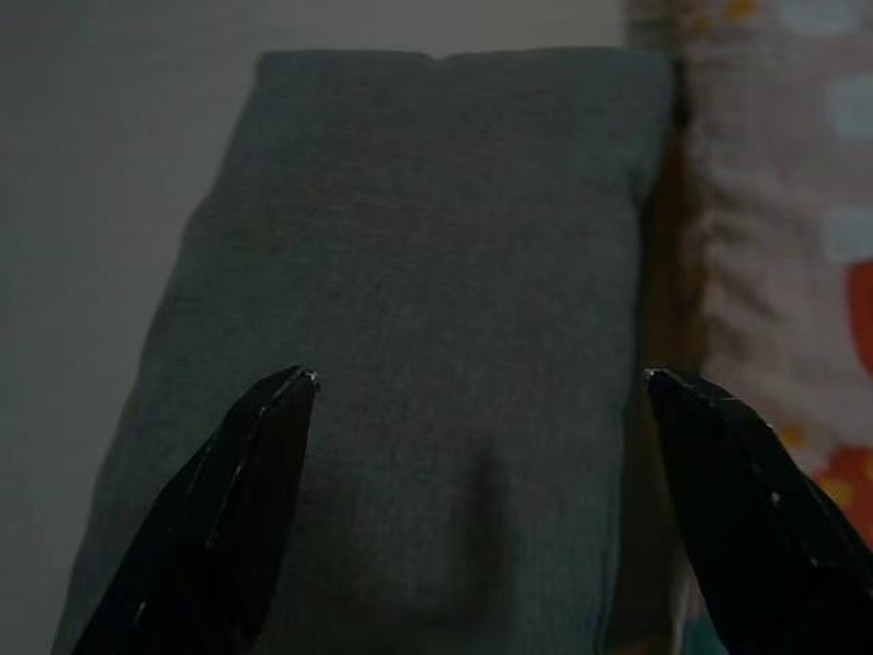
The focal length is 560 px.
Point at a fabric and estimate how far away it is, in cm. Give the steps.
Location: (413, 231)
Endpoints: (152, 329), (628, 386)
Apparent size = √((628 - 152)² + (386 - 329)²) = 479 px
Real size ≈ 21.9 cm
Distance from the camera = focal length · real size / apparent size = 560 · 21.9 / 479 = 25.6 cm
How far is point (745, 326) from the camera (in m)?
0.23
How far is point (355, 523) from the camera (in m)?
0.21
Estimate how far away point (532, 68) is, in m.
0.30
